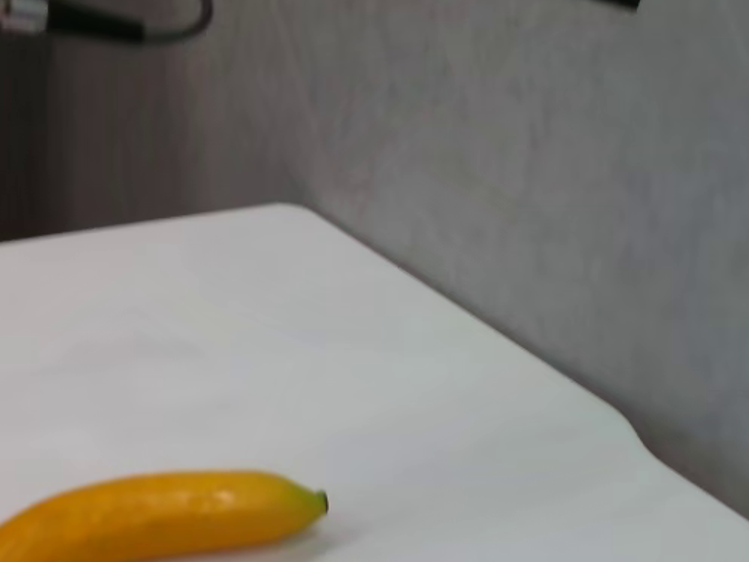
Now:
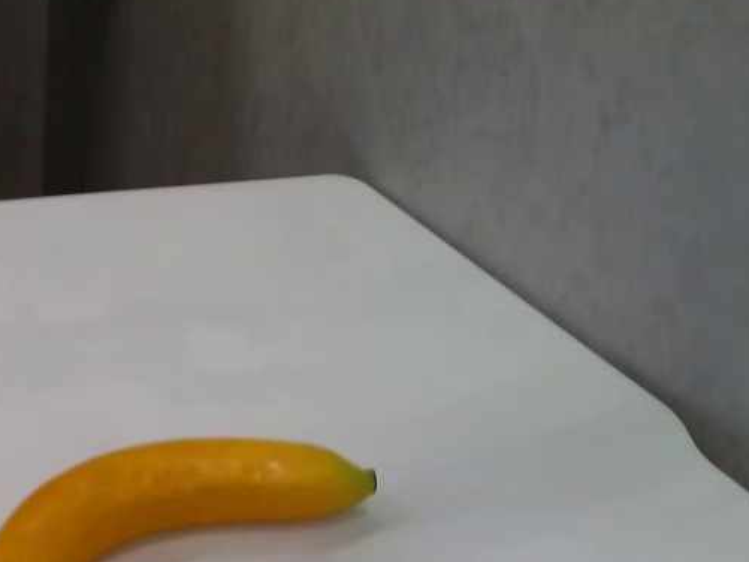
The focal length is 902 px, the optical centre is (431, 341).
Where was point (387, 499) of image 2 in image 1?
[340, 518]
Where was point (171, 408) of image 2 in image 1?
[120, 446]
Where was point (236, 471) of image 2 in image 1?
[185, 503]
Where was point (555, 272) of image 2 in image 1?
[498, 285]
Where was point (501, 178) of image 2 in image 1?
[439, 197]
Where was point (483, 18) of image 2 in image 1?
[410, 43]
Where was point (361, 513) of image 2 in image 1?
[314, 533]
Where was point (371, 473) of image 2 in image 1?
[322, 494]
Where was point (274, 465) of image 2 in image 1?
[223, 495]
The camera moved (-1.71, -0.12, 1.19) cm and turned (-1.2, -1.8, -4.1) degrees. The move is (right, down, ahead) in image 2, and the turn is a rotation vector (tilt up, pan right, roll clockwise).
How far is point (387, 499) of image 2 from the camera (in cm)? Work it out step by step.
Same point in image 1: (340, 518)
Lens distortion: small
With the camera's turn undone = (340, 518) rotated by (1.2, 1.8, 4.1) degrees = (357, 492)
Shift in x = 357 − 387 = -30 px
Pixels from centre = 357 − 431 = -74 px
Depth = (focal length × move right − pixels from centre × move ahead) / shift = (902 × (-1.71) − (-74) × 1.19) / (-30) = (-1542.42 − (-88.06)) / (-30) = -1454.36 / (-30) = 48.5 cm
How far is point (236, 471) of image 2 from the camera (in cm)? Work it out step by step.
Same point in image 1: (185, 503)
Lens distortion: small
With the camera's turn undone = (185, 503) rotated by (1.2, 1.8, 4.1) degrees = (206, 466)
Shift in x = 206 − 236 = -30 px
Pixels from centre = 206 − 431 = -225 px
Depth = (focal length × move right − pixels from centre × move ahead) / shift = (902 × (-1.71) − (-225) × 1.19) / (-30) = (-1542.42 − (-267.75)) / (-30) = -1274.67 / (-30) = 42.5 cm
